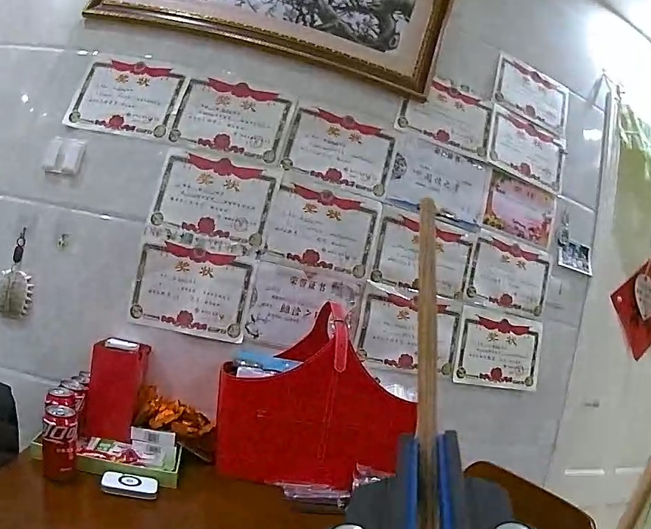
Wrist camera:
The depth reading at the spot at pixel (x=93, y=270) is 95.3 cm.
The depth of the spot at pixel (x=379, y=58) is 112.2 cm.
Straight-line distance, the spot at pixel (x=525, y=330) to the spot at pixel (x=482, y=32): 93.4 cm.
